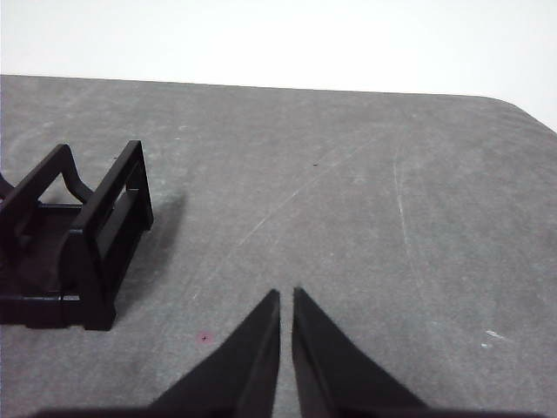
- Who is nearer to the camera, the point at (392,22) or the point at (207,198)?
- the point at (207,198)
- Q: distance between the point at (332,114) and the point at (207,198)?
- 0.293 m
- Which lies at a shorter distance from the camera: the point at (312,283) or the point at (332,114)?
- the point at (312,283)
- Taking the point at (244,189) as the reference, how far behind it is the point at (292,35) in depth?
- 0.241 m
